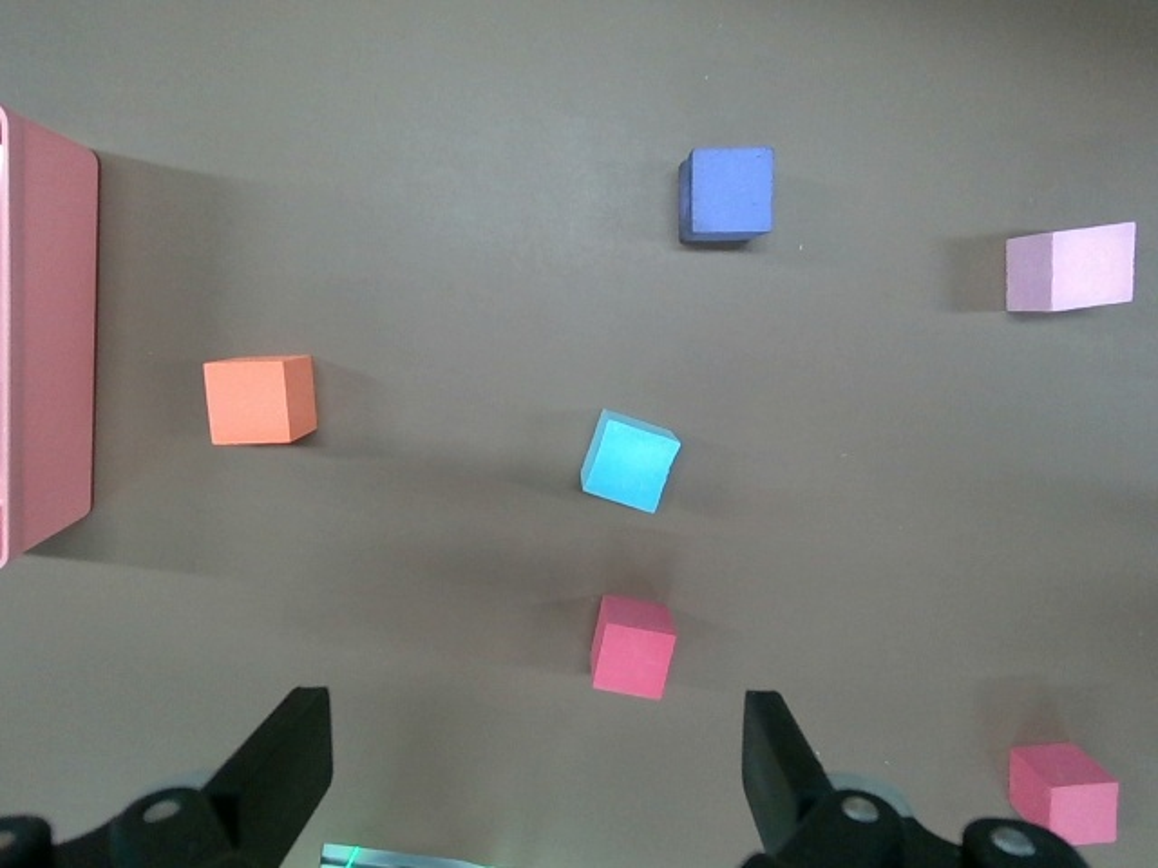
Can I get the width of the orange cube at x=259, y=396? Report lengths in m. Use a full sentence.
From the image, the width of the orange cube at x=259, y=396 is estimated at 0.078 m.
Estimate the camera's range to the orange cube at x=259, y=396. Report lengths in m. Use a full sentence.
The distance between the lens and the orange cube at x=259, y=396 is 0.524 m.
